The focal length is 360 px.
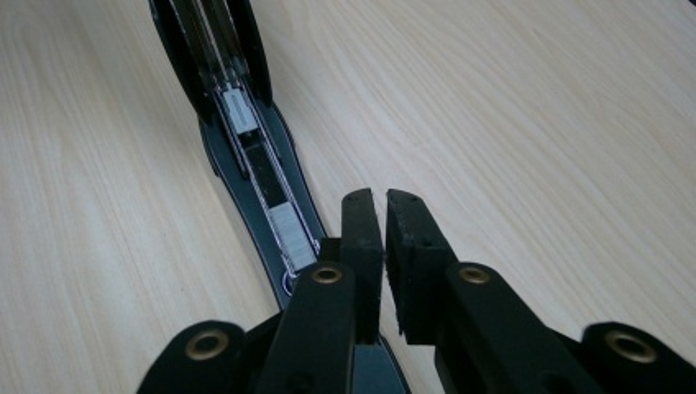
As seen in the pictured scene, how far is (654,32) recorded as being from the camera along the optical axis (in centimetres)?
31.6

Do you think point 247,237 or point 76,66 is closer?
point 247,237

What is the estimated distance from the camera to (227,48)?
0.649 feet

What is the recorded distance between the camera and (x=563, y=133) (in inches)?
10.47

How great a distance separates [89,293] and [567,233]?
0.292m

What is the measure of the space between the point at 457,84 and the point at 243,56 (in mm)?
161

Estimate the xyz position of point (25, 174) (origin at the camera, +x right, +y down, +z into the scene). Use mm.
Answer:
(-197, -13, 216)

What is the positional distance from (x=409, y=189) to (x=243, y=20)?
139 millimetres

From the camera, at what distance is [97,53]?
0.834 feet

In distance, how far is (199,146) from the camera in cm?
23.4

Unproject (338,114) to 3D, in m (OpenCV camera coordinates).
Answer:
(-0.006, -0.059, 0.254)

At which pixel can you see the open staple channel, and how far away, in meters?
[263,176], 0.195 meters

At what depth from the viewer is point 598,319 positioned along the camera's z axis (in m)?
0.216

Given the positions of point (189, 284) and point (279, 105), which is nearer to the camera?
point (189, 284)

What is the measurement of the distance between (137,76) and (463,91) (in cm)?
23.8

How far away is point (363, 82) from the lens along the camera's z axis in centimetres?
26.6

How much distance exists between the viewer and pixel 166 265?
0.670 feet

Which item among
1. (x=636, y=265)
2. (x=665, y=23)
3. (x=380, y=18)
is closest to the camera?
(x=636, y=265)
